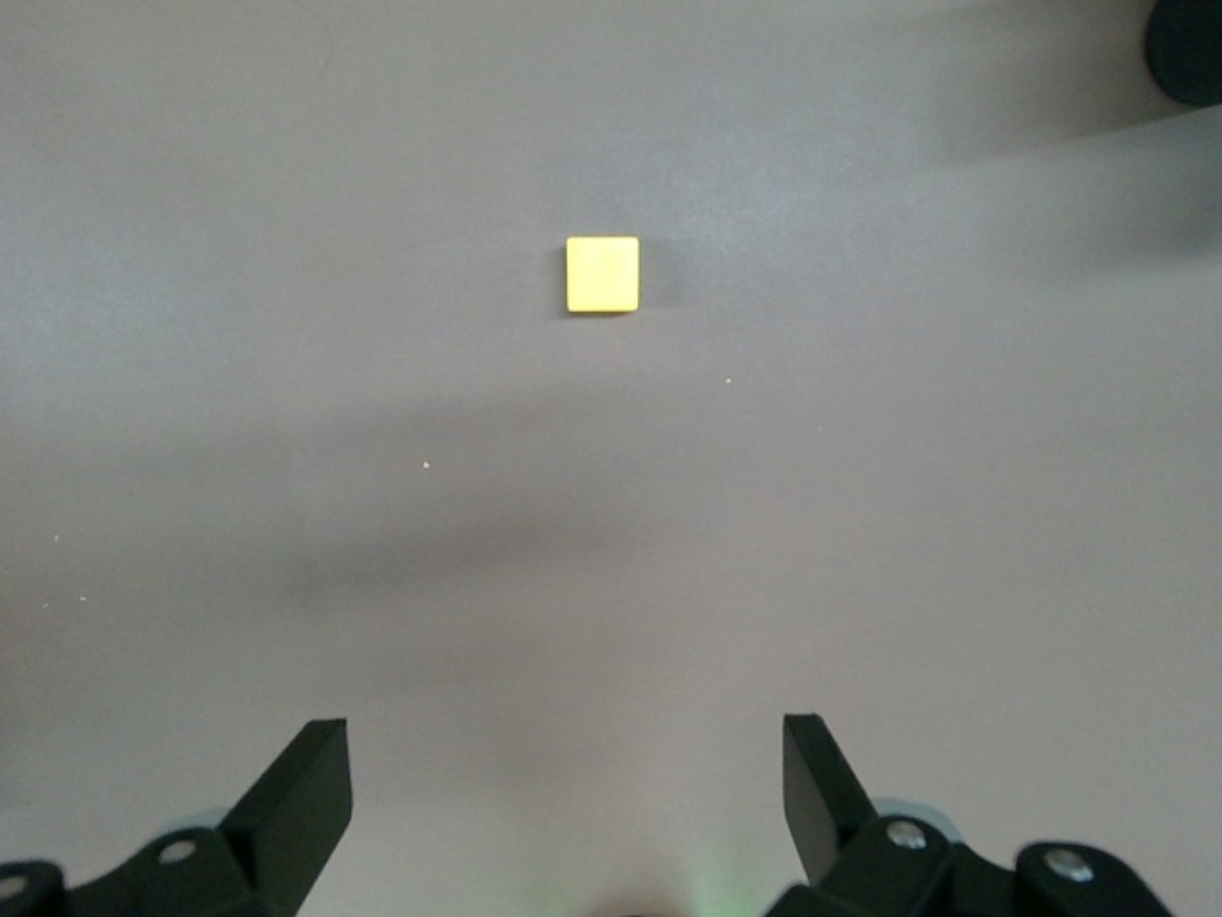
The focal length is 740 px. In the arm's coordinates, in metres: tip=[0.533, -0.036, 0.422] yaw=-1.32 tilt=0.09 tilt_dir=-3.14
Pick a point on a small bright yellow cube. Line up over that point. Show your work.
Small bright yellow cube: pixel (604, 262)
Where the gripper would land: (608, 427)
Offset right in the picture ≈ -0.001 m
Offset up in the picture ≈ 0.122 m
Picture right, in the arm's axes = (cos(yaw), sin(yaw)) = (cos(-1.32), sin(-1.32)) = (0.248, -0.969)
Picture up, in the arm's axes = (-sin(yaw), cos(yaw)) = (0.969, 0.248)
Move = offset right × picture right + offset up × picture up = -0.001 × (0.248, -0.969) + 0.122 × (0.969, 0.248) = (0.118, 0.031) m
Target = tip + move = (0.533, -0.036) + (0.118, 0.031) = (0.651, -0.005) m
Length of the move = √(0.118² + 0.031²) = 0.122 m
Already lined up (within 0.02 m)? 0.122 ≥ 0.02, so no
